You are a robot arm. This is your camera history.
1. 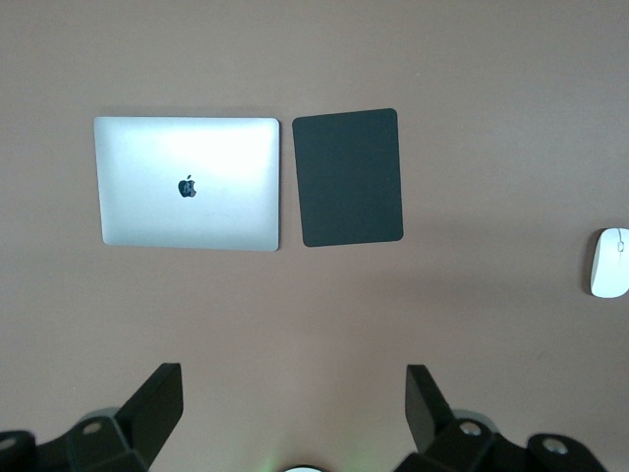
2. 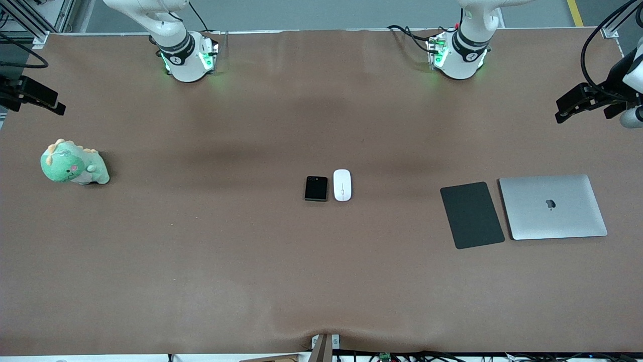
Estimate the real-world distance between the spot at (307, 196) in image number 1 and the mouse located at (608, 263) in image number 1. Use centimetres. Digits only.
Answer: 48.5
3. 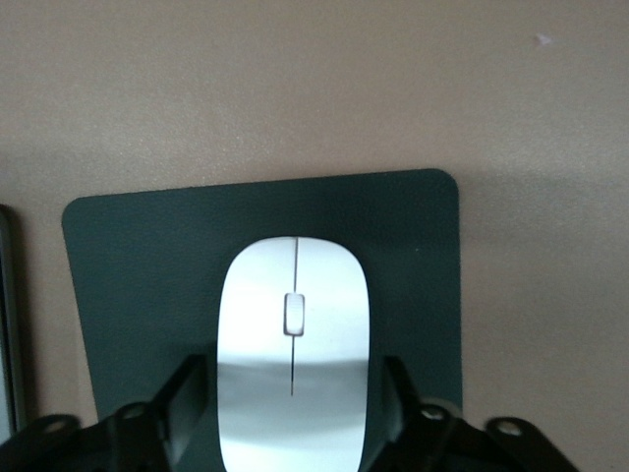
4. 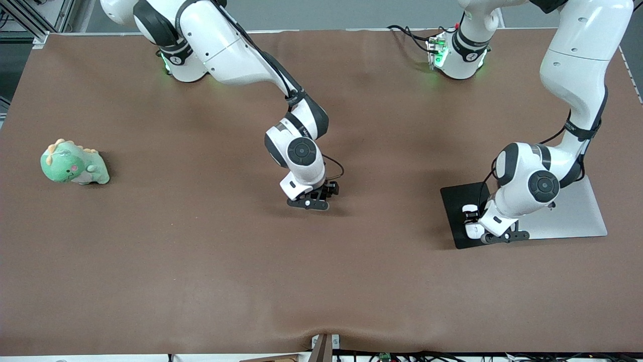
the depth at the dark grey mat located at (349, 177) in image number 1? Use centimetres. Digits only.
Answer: 61.1
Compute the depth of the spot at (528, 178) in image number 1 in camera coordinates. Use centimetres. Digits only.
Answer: 59.5
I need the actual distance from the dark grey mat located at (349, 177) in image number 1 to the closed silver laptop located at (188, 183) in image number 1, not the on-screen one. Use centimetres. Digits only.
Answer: 26.3
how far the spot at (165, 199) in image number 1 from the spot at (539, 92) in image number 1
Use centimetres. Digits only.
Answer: 61.0
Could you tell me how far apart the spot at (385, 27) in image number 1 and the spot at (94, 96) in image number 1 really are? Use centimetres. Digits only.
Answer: 47.6
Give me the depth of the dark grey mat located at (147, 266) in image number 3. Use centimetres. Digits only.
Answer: 16.0
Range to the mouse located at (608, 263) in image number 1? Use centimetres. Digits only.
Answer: 58.9
